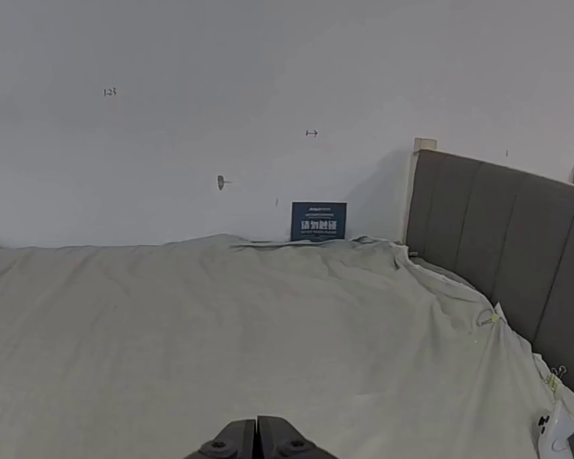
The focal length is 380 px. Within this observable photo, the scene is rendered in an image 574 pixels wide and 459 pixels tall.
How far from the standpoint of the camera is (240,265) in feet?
3.076

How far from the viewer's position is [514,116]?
1.215 meters

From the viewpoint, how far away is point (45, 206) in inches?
42.30

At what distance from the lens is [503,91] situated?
1183 millimetres

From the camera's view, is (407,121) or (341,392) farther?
(407,121)

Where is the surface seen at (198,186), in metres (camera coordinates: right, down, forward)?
(-0.269, -0.133, 1.139)

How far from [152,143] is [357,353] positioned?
2.809ft

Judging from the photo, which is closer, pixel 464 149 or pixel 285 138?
pixel 285 138

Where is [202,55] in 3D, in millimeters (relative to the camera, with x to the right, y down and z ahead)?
(-243, -517, 1035)

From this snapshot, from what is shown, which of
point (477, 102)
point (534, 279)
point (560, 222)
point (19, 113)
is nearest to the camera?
point (560, 222)

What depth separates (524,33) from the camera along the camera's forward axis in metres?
1.127

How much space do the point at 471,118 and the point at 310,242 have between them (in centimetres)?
71.2

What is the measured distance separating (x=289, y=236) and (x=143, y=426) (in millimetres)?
865

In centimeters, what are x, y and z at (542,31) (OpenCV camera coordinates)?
(98.4, -77.2, 113.1)

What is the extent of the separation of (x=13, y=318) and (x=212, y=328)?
1.336 ft

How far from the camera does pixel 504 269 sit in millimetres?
664

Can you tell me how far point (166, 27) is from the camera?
993mm

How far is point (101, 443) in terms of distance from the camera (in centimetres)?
37.0

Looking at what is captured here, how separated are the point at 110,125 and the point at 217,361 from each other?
2.748 feet

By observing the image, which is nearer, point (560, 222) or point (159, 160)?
point (560, 222)

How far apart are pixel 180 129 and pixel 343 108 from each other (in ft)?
1.639

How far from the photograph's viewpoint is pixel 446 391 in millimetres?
484

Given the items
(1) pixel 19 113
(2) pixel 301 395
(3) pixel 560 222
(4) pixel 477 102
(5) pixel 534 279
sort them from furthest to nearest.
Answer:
1. (4) pixel 477 102
2. (1) pixel 19 113
3. (5) pixel 534 279
4. (3) pixel 560 222
5. (2) pixel 301 395
